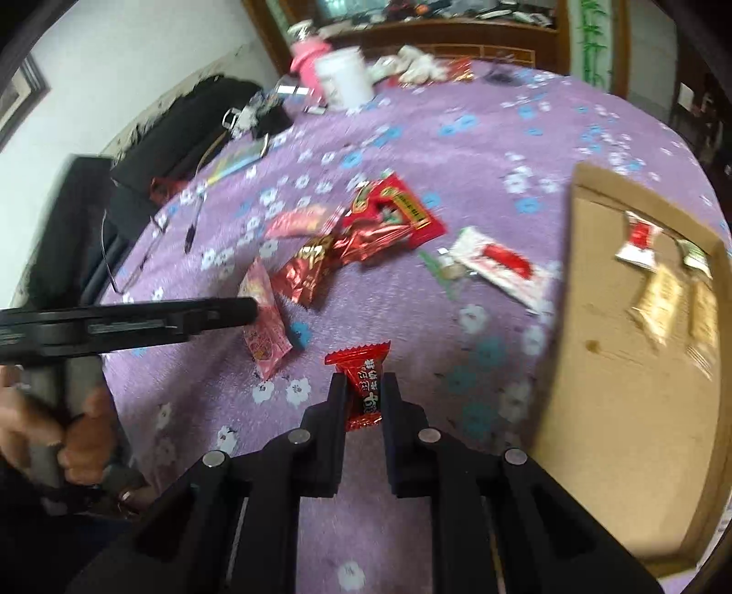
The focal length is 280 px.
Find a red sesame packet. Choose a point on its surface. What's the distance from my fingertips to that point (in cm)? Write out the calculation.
Where the fingertips would meet: at (366, 385), depth ≈ 12.9 cm
Red sesame packet: at (362, 363), depth ≈ 12.3 cm
Forward = object depth - fingertip depth = 12.3 - 12.9 = -0.6 cm
Right of the fingertips ≈ -0.2 cm
Down from the fingertips ≈ -1.2 cm
Total distance = sqrt(forward^2 + right^2 + down^2) = sqrt((-0.6)^2 + (-0.2)^2 + (-1.2)^2) = 1.4 cm
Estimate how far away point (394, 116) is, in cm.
33.5
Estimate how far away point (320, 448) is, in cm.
7.5
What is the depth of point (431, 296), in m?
0.194
